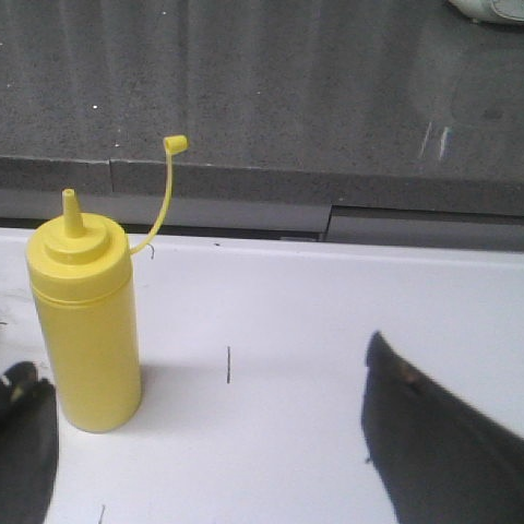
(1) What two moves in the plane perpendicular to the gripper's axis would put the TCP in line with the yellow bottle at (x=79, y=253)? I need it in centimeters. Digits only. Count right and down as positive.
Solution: [-6.9, 3.6]
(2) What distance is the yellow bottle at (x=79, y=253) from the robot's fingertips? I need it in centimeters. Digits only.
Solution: 19.7
